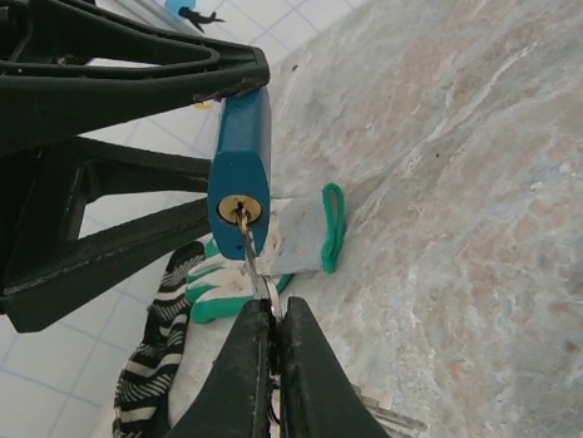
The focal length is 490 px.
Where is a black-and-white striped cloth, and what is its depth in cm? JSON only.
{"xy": [152, 355], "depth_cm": 47.5}
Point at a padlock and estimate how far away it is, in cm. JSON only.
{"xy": [241, 154], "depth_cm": 10.9}
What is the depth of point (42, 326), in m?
0.135
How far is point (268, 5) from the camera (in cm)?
70.6
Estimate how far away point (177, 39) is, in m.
0.135
